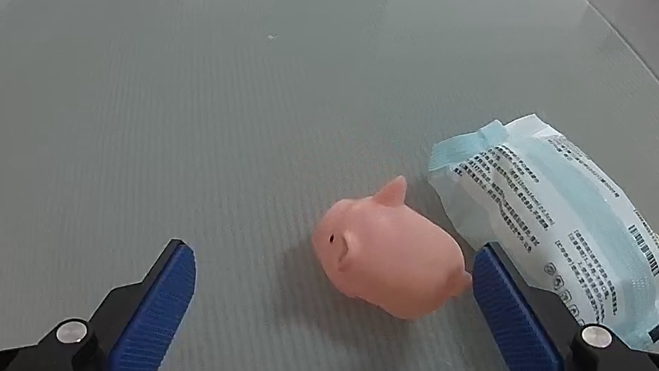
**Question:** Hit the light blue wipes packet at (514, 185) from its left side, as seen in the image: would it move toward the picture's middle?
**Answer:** no

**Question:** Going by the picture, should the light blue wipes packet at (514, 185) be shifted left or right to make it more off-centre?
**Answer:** right

